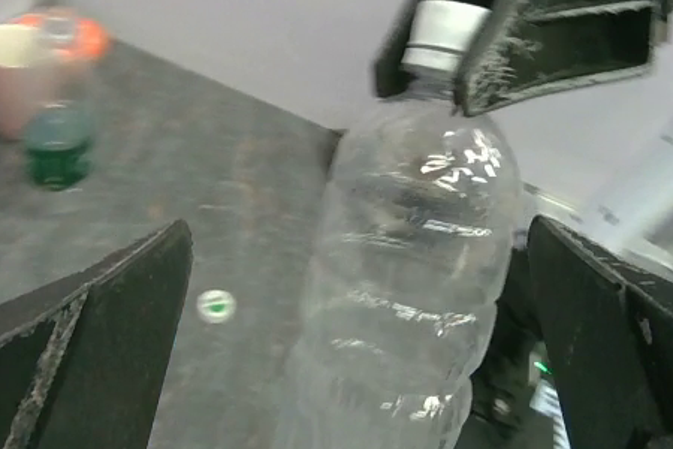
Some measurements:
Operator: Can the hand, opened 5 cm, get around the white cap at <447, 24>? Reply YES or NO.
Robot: YES.
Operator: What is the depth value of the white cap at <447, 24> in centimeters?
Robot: 17.8 cm.
